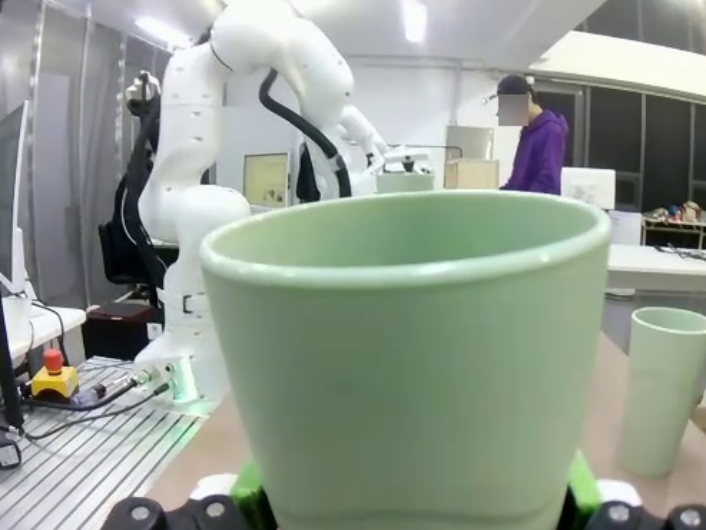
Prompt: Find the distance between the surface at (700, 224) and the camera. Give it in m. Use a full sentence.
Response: Judging by eye, the surface at (700, 224) is 5.16 m from the camera.

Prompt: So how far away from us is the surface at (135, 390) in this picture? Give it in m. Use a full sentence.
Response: The camera is separated from the surface at (135, 390) by 0.89 m.

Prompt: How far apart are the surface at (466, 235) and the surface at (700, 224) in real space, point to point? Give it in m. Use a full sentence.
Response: The 3D distance between the surface at (466, 235) and the surface at (700, 224) comes to 6.55 m.

